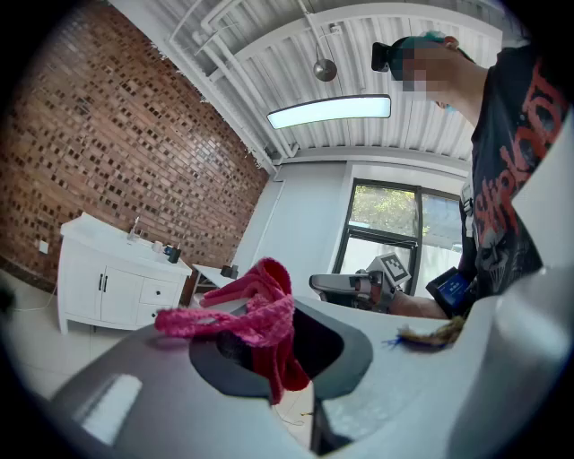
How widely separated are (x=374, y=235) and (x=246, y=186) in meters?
1.899

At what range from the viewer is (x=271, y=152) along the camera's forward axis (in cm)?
234.5

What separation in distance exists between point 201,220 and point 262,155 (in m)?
1.421

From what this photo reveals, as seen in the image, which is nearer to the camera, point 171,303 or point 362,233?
point 171,303

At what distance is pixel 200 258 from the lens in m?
1.503

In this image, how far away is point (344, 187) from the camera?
1.590 meters

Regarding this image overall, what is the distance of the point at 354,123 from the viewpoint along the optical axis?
1.339 m

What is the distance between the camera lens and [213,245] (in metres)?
1.648

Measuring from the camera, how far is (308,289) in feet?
4.454

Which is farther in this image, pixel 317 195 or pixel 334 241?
pixel 317 195

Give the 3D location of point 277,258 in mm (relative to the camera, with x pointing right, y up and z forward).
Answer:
(-140, -383, 1648)

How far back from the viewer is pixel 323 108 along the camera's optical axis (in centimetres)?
97.8

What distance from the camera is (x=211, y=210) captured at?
5.048 ft

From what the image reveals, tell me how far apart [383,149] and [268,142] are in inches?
71.20

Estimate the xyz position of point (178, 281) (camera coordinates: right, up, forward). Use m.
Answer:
(-0.911, -0.442, 0.897)

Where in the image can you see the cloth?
(255, 314)

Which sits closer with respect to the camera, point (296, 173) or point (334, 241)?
point (334, 241)

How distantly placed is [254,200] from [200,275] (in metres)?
1.354
